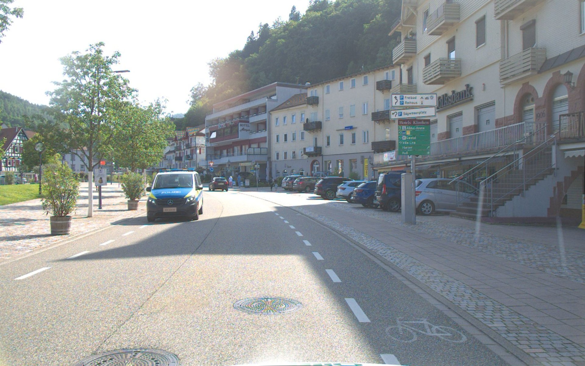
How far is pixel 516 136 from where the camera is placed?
20.8m

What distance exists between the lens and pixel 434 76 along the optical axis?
1244 inches

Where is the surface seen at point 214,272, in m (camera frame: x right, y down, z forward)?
(-1.38, 1.47, 8.21)

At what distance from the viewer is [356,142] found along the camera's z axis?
224 feet

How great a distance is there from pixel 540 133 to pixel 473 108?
32.3 ft

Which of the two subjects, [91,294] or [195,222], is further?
[195,222]

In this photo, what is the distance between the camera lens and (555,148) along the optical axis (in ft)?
58.5

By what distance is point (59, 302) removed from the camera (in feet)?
20.5

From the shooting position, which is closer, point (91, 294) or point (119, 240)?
point (91, 294)

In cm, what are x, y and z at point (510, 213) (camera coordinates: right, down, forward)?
(761, 112, 1757)

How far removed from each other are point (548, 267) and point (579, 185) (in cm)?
1393

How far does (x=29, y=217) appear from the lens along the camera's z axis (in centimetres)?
2087

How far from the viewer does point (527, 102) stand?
24.5 meters

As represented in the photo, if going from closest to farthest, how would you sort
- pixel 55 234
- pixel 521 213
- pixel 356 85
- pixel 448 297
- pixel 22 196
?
pixel 448 297, pixel 55 234, pixel 521 213, pixel 22 196, pixel 356 85

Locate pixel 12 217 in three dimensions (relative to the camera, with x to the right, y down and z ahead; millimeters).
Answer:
(-11808, 1484, 20413)

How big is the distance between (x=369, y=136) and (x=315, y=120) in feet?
41.0

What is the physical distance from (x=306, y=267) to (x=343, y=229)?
682 centimetres

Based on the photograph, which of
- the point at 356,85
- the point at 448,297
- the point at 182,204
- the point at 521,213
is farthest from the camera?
the point at 356,85

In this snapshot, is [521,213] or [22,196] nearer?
[521,213]

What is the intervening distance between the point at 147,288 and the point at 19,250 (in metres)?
6.30

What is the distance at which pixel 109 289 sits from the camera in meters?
6.92

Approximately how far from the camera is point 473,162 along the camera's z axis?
2424 centimetres

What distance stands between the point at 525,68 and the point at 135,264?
20813 millimetres
